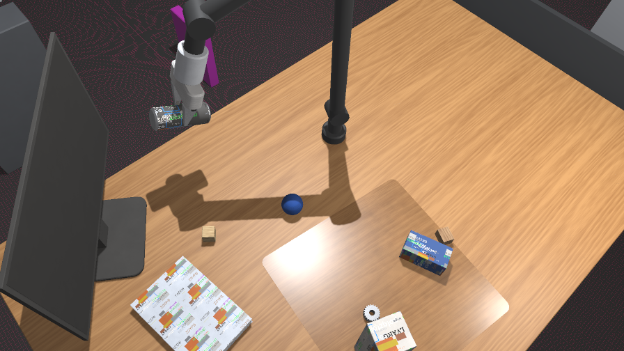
depth from camera for the surface at x=170, y=339
A rough figure will do. Don't use digits. -> one hundred two centimetres
depth from camera for the book near x=191, y=310
A rough figure will do. Don't use digits. -> one hundred five centimetres
depth from camera for the gear near x=372, y=310
A rough figure will do. Don't use digits. -> one hundred eight centimetres
